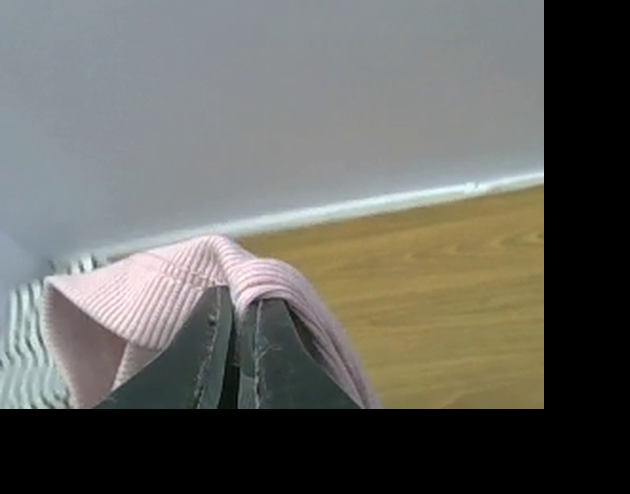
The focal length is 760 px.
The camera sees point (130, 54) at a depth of 757 mm.
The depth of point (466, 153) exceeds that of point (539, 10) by 149 mm.
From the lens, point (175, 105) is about 807 mm away.
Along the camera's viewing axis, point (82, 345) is 176 mm out.
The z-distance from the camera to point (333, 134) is 791 mm.
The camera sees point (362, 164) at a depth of 819 mm.
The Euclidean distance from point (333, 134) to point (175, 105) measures 172 mm.
